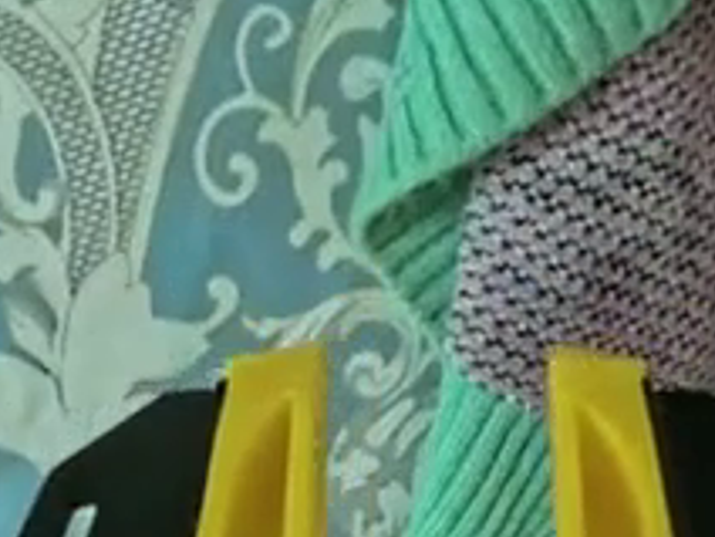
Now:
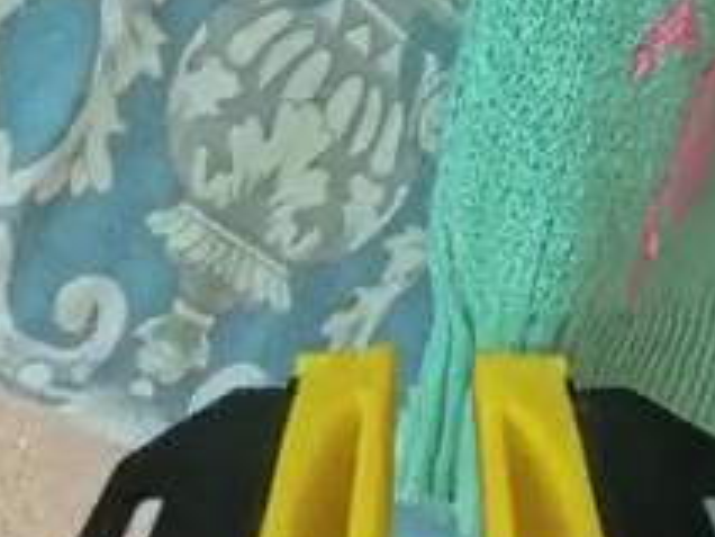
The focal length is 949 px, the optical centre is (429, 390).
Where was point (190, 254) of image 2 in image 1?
out of view
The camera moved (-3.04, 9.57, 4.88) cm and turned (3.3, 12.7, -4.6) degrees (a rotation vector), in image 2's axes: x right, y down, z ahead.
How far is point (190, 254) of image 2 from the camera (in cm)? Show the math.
Same point in image 1: out of view, so can't triangulate
Estimated depth ≈ 20.6 cm
